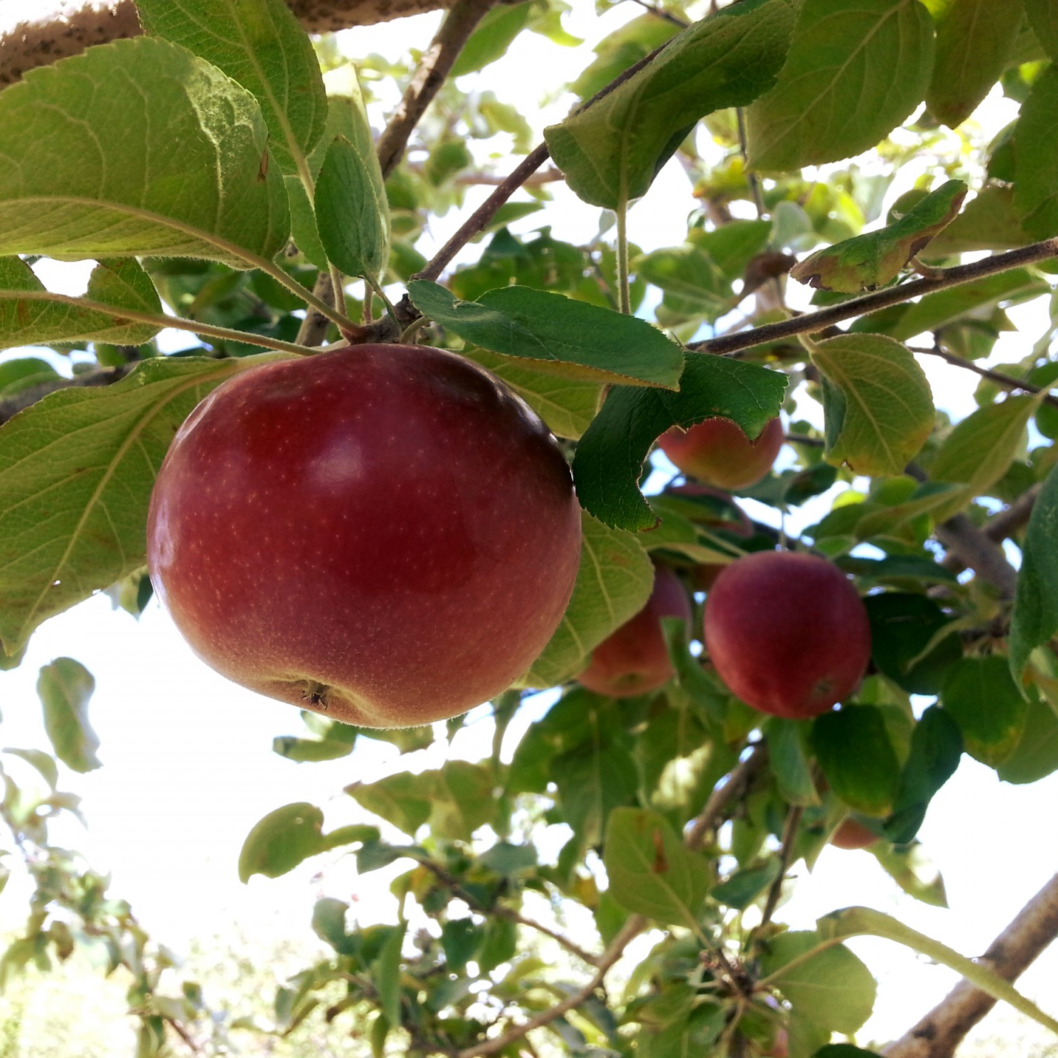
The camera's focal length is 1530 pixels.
### Is the point at column 21, row 38 in front of the point at column 350, row 629, as seen from the camera?
No.

### how far away is the leaf with hole at pixel column 660, row 413 from the camera in this shot
(in centimetres)
About 27.7 cm.

### Determine the distance from the red apple at pixel column 364, row 535 to the leaf with hole at pixel column 660, row 413. (in centimetres)
I get 5.9 cm.

